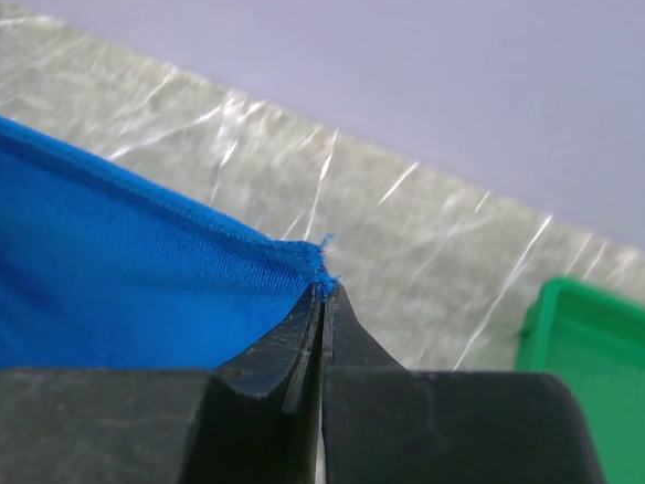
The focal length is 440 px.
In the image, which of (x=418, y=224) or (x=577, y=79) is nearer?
(x=577, y=79)

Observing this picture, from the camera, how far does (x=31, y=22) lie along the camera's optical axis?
491 millimetres

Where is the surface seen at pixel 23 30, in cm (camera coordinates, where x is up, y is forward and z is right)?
(23.3, 48.7, -32.9)

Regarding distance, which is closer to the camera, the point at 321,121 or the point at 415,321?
the point at 415,321

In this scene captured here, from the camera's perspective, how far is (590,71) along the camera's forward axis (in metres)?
0.288

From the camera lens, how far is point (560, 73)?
0.981 ft

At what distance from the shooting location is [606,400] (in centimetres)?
38.0

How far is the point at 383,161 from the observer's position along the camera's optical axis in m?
0.453

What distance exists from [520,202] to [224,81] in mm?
341

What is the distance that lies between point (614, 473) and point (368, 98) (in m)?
0.396

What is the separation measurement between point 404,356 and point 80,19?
492 mm

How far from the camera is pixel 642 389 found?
38.5cm

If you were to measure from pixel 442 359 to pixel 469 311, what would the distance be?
5.4 cm

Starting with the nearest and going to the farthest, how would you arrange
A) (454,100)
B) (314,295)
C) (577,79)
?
1. (314,295)
2. (577,79)
3. (454,100)

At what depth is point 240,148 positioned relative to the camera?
0.450m

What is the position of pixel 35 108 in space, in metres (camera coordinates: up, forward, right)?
(0.137, 0.454, -0.295)

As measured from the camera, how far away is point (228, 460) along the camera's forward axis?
0.041m

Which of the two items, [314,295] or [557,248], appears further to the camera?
[557,248]

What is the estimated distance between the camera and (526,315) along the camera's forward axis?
397mm

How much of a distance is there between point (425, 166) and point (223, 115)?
0.220 meters

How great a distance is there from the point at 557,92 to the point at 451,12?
0.100m

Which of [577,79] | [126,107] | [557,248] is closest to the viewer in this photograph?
[577,79]

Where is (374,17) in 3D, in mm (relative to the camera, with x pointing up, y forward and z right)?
(169, 322, 39)
